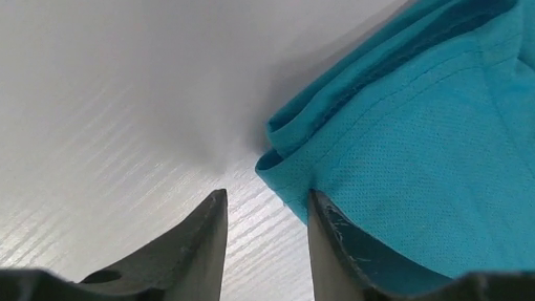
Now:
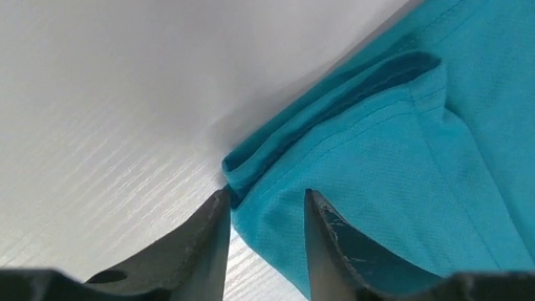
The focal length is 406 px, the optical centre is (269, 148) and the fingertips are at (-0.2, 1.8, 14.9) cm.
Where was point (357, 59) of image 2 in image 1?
[417, 3]
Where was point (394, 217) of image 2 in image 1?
[452, 187]
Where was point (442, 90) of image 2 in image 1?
[516, 38]
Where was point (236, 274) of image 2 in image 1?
[270, 237]
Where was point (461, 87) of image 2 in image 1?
out of view
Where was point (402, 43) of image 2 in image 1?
out of view
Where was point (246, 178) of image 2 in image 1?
[290, 143]
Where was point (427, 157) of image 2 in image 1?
[493, 118]
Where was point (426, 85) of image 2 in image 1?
[497, 32]
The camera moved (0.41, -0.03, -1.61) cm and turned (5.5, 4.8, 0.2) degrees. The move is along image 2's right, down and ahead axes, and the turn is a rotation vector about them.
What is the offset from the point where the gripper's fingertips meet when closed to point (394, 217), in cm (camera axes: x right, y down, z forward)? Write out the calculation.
In image 1: (452, 187)
Lens distortion: small
Without the rotation = (452, 187) rotated by (-5.5, -4.8, -0.2) degrees = (415, 224)
Shift in x = 415 - 394 = 21 px
Pixels from centre = 415 - 269 = 146 px
Depth = (focal length * move right - pixels from centre * move ahead) / shift = (406 * 0.41 - 146 * (-1.61)) / 21 = (166.46 - (-235.06)) / 21 = 401.52 / 21 = 19.1 cm
Right of the camera = (x - centre x) * depth / focal length = (394 - 269) * 19.1 / 406 = 5.9 cm
Down from the camera = (y - centre y) * depth / focal length = (217 - 148) * 19.1 / 406 = 3.2 cm
Offset = (right, down, depth) - fingertips = (5.9, 3.2, 19.1) - (-0.2, 1.8, 14.9) = (6.1, 1.4, 4.2) cm
Would the fingertips close on that exact spot? no
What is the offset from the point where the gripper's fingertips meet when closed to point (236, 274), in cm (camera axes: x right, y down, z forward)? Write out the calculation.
In image 1: (270, 237)
Lens distortion: small
Without the rotation = (270, 237) rotated by (-5.5, -4.8, -0.2) degrees = (236, 279)
Shift in y = 279 - 274 = 5 px, too small to triangulate
Estimated depth: about 18.4 cm
Right of the camera = (x - centre x) * depth / focal length = (236 - 269) * 18.4 / 406 = -1.5 cm
Down from the camera = (y - centre y) * depth / focal length = (274 - 148) * 18.4 / 406 = 5.7 cm
Offset = (right, down, depth) - fingertips = (-1.5, 5.7, 18.4) - (-0.2, 1.8, 14.9) = (-1.3, 3.9, 3.5) cm
Would the fingertips close on that exact spot? no
